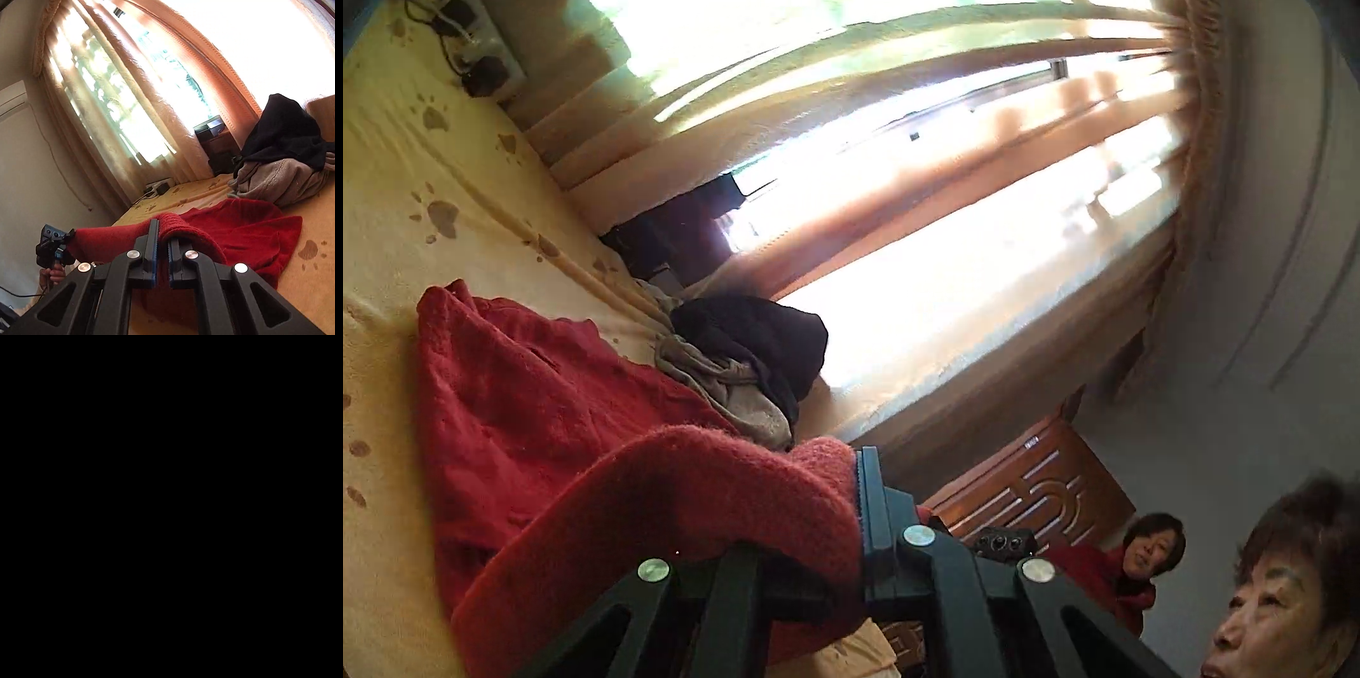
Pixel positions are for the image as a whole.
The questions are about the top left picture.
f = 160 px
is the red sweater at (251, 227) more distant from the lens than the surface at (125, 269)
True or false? true
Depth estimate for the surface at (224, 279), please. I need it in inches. roughly 2.5 inches
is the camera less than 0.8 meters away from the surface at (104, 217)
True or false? false
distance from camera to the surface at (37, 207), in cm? roughly 99.7 centimeters
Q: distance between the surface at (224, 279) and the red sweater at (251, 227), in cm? roughly 28.7 centimeters
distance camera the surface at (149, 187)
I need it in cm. roughly 98.9 centimeters
